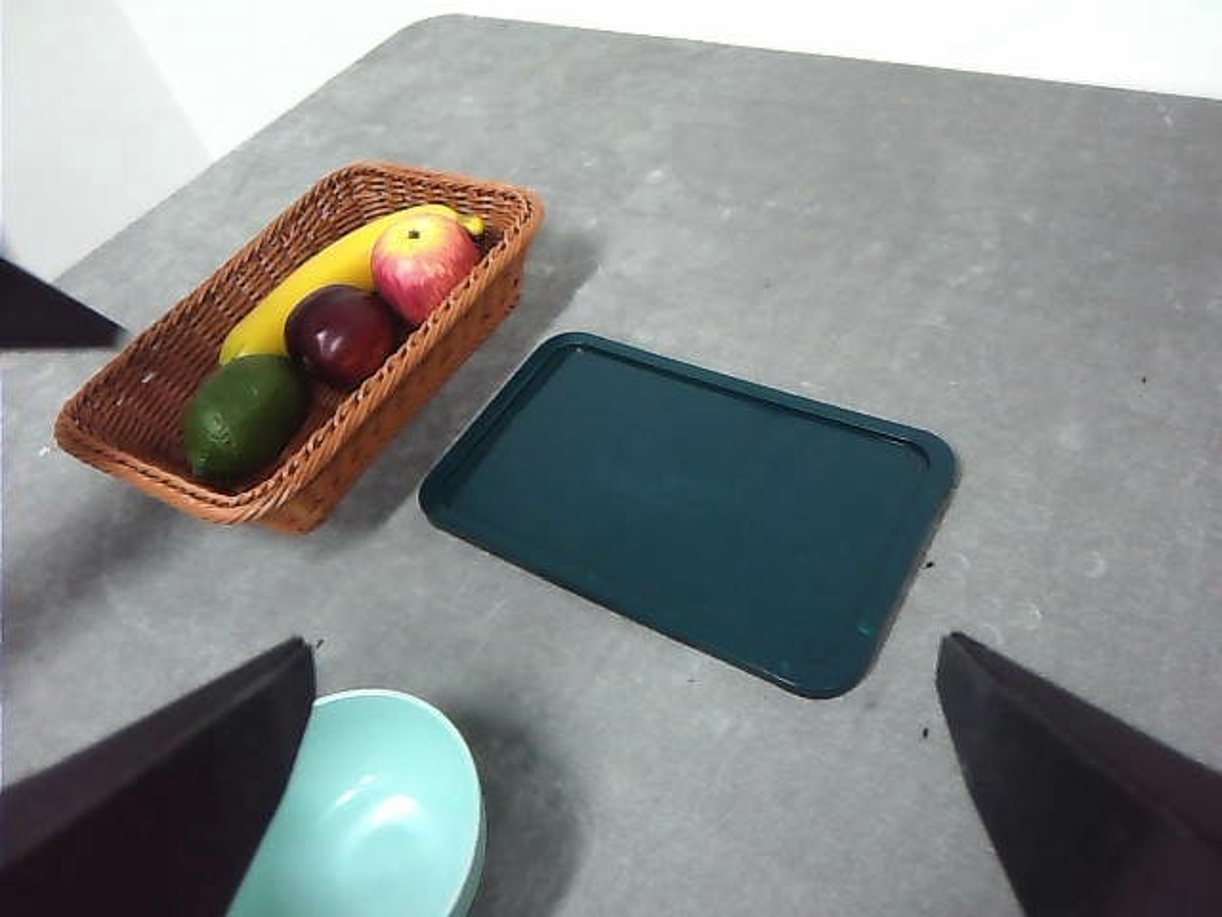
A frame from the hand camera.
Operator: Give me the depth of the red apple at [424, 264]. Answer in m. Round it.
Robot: approx. 0.54 meters
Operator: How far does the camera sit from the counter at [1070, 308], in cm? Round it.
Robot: approx. 51 centimeters
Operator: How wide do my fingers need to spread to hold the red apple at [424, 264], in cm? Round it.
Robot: approx. 7 centimeters
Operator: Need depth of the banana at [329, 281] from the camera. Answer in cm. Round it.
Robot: approx. 58 centimeters
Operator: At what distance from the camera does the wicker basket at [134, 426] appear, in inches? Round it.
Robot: approx. 22 inches
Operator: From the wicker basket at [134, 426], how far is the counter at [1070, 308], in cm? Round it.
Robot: approx. 58 centimeters
